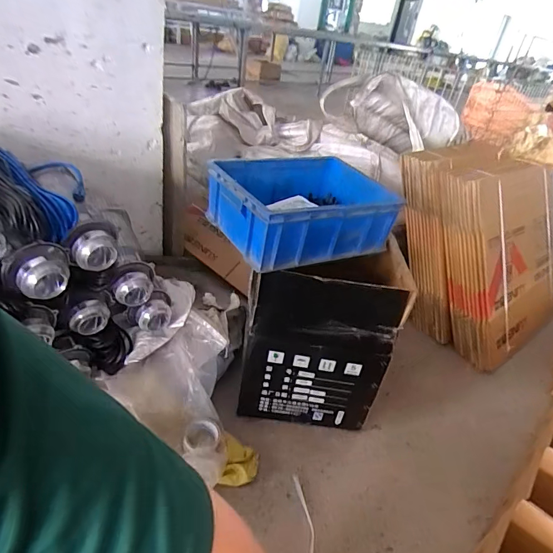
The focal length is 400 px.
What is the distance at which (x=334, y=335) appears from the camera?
933 mm

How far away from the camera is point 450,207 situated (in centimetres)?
134.4

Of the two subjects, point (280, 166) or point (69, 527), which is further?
point (280, 166)

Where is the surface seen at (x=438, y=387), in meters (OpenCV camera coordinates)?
(0.528, 0.361, 1.316)

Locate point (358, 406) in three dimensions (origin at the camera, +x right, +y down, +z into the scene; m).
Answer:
(0.211, 0.338, 1.048)

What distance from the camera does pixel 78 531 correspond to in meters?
0.196

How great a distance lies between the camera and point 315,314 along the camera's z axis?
0.911 metres

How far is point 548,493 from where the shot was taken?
2.879ft

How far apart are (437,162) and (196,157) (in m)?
0.941

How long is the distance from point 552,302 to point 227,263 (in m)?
1.394

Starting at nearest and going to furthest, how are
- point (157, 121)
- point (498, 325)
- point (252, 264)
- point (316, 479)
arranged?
point (252, 264) < point (316, 479) < point (157, 121) < point (498, 325)

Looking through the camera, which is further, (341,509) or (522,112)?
(522,112)

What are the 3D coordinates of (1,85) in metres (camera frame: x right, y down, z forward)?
(-0.636, -0.441, 0.936)

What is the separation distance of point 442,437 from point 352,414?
0.991 ft

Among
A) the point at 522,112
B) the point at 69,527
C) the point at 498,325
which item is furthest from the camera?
the point at 522,112

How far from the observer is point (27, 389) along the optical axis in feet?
0.602

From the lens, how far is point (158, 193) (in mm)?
1352

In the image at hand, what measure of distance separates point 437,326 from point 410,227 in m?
0.370

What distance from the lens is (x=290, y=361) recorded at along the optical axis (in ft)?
3.213

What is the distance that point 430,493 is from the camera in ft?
3.300

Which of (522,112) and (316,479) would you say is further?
(522,112)

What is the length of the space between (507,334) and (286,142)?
1.090 m

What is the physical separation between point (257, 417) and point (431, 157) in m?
1.023
